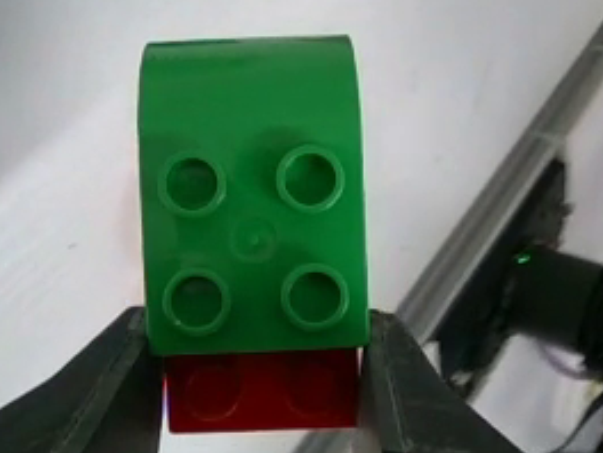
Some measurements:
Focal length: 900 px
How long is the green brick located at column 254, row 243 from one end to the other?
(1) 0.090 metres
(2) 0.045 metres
2
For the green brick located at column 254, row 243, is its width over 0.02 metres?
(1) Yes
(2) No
1
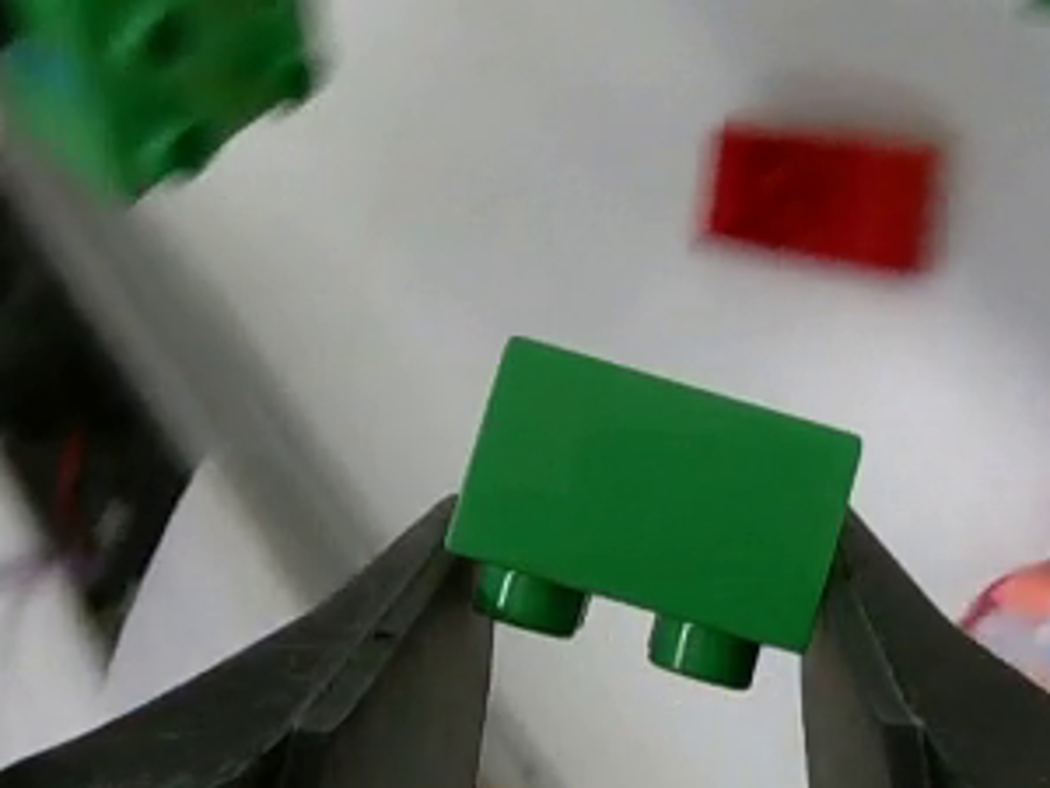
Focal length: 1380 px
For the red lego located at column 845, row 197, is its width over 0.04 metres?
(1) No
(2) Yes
1
